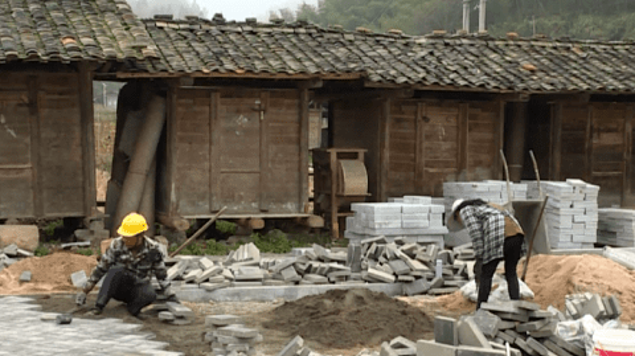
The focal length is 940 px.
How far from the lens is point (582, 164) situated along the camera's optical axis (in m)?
20.6

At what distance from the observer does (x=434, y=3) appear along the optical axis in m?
53.1

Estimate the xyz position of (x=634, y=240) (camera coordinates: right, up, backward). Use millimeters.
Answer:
(5786, -1153, -17557)

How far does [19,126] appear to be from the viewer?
15711mm

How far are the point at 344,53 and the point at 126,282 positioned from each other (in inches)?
360

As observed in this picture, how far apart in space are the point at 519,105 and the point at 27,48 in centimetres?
1036

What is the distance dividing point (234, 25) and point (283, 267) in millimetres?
7118

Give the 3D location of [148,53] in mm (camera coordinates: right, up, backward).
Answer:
(-2782, 2046, -15460)

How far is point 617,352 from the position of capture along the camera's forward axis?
7.47m

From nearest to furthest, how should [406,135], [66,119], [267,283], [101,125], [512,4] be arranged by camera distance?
[267,283] → [66,119] → [406,135] → [101,125] → [512,4]

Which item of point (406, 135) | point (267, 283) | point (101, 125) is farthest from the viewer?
point (101, 125)

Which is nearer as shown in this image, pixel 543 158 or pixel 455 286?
pixel 455 286

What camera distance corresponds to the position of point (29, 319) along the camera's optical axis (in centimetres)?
993

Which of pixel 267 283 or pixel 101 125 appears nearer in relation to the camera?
pixel 267 283

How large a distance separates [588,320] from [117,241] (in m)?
4.87

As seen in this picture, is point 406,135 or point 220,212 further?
point 406,135

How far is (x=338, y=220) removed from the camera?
17972 millimetres

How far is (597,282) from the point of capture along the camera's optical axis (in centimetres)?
1116

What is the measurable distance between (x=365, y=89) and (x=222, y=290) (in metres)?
7.75

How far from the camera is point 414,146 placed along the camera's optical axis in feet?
62.3

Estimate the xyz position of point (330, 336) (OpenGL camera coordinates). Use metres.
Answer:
(0.12, -1.55, -9.09)

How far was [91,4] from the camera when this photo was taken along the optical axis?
16990mm

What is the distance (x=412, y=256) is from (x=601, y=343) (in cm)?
581
